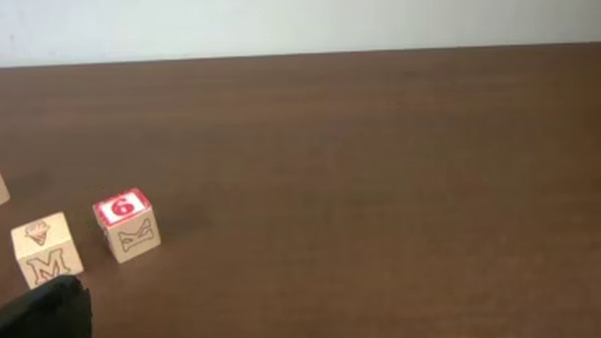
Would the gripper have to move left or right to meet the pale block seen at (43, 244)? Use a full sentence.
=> Relative to the end effector, the pale block seen at (43, 244) falls on the left.
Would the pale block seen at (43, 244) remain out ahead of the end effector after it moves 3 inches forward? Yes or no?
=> yes
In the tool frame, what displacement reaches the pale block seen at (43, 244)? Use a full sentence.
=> The hand-frame displacement from the fingertips to the pale block seen at (43, 244) is 7.1 inches left, 5.2 inches down and 7.2 inches forward.
